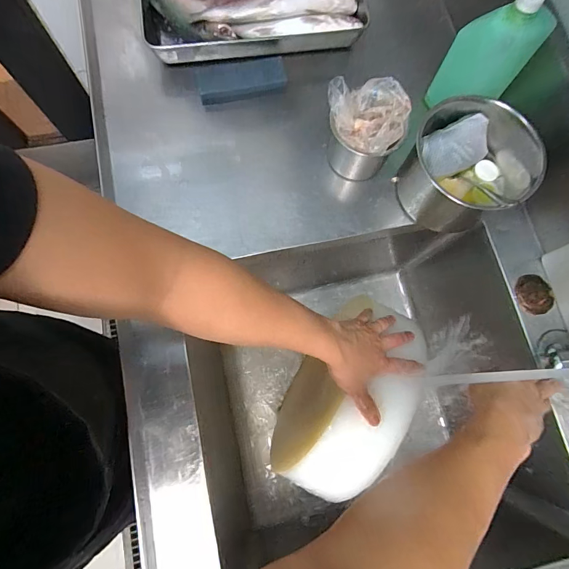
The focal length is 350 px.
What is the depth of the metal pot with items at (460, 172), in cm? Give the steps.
Edge pixels: (392, 178), (544, 178)
Real size ≈ 23.1 cm
Size in the image = 544 − 392 = 152 px
Depth = focal length × real size / size in the image = 350 × 23.1 / 152 = 53.2 cm
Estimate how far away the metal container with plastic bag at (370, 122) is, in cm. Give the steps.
Edge pixels: (370, 79), (369, 179)
Real size ≈ 15.8 cm
Size in the image = √((370 − 369)² + (179 − 79)²) = 100 px
Depth = focal length × real size / size in the image = 350 × 15.8 / 100 = 55.3 cm
